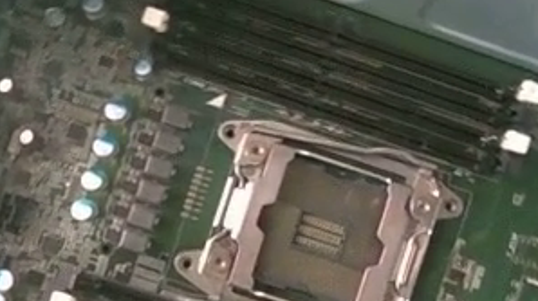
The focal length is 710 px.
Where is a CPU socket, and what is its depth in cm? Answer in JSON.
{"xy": [322, 229], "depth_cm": 28.6}
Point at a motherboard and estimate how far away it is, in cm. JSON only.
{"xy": [269, 235], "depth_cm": 28.4}
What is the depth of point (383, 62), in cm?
28.8
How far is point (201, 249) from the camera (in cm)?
28.7
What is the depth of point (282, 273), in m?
0.285
